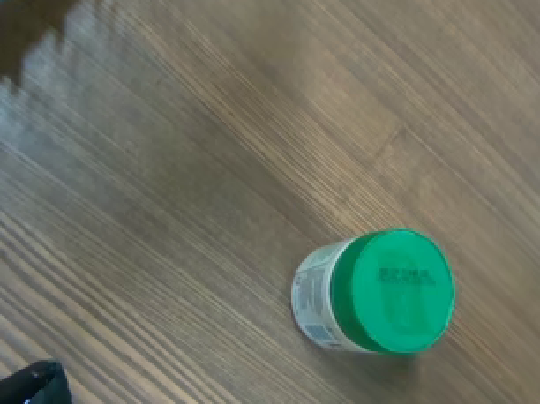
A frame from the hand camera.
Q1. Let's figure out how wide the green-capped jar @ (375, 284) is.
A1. 6.1 centimeters

